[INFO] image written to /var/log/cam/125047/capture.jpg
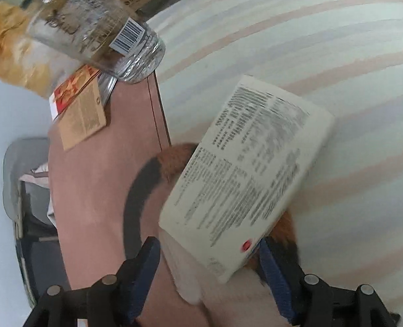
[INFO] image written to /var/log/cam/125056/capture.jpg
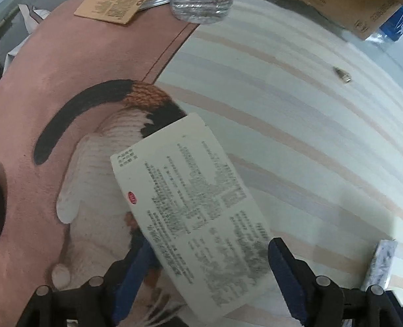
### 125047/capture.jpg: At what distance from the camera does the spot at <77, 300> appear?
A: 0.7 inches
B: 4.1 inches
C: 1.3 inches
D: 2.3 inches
D

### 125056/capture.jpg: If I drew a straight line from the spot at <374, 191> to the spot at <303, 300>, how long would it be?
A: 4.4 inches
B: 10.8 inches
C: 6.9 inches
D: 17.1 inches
C

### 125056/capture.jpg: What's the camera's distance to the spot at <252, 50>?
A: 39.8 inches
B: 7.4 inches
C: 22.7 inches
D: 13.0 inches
B

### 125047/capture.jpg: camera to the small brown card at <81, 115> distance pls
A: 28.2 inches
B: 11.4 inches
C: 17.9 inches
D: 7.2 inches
B

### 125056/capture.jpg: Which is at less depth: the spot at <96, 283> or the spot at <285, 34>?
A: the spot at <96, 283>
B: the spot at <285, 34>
A

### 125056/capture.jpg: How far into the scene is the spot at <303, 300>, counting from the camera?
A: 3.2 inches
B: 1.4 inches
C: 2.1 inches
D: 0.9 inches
C

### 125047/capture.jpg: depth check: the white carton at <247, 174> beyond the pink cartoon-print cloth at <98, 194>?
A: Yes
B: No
B

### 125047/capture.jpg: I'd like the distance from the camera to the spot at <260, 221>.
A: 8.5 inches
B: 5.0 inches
B

